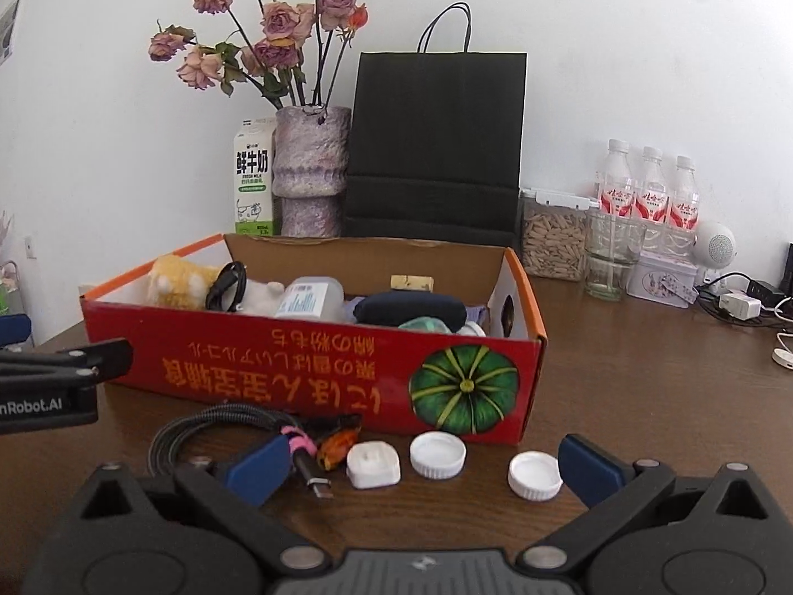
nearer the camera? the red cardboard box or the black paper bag The red cardboard box
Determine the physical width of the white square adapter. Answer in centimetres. Roughly 2.9 cm
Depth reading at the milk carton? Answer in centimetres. Roughly 63.7 cm
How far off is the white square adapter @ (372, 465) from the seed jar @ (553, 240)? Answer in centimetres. Roughly 47.1 cm
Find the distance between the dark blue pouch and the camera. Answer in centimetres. Roughly 26.6 cm
